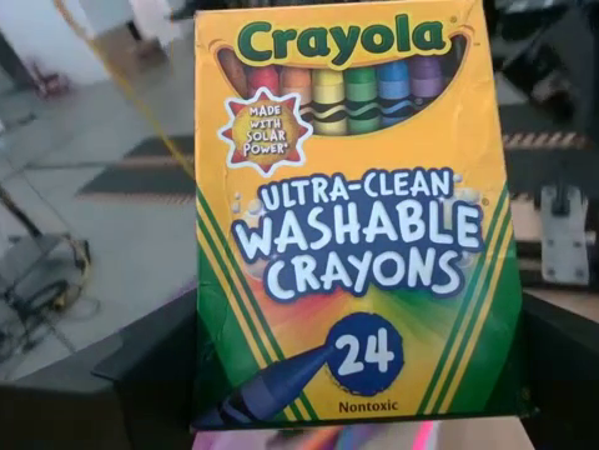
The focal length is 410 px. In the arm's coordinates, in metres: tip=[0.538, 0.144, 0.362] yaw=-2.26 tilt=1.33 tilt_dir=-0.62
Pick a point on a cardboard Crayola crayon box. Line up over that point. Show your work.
Cardboard Crayola crayon box: at (358, 306)
Spot straight below the gripper: (353, 299)
Gap right in the image: about 0.003 m
Gap up in the image: about -0.019 m
Image right, in the arm's axes = (cos(yaw), sin(yaw)) = (cos(-2.26), sin(-2.26)) = (-0.636, -0.772)
Image up, in the arm's axes = (-sin(yaw), cos(yaw)) = (0.772, -0.636)
Move = gap right * image right + gap up * image up = 0.003 * (-0.636, -0.772) + (-0.019) * (0.772, -0.636) = (-0.017, 0.010) m
New position = tip + move = (0.538, 0.144) + (-0.017, 0.010) = (0.521, 0.154) m
Distance to move = sqrt((-0.017)^2 + 0.010^2) = 0.01972 m
Lined up before the move (within 0.02 m)? 0.01972 < 0.02, so yes
